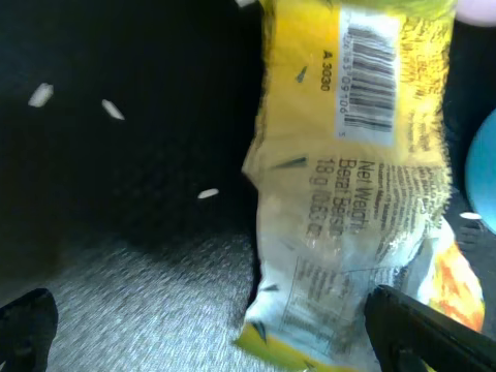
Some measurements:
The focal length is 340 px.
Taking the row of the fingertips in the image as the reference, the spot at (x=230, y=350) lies below it.
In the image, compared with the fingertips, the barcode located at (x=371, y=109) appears higher.
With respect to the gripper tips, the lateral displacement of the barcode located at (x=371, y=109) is 4.3 cm to the right.
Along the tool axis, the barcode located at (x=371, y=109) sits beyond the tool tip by 1.8 cm.
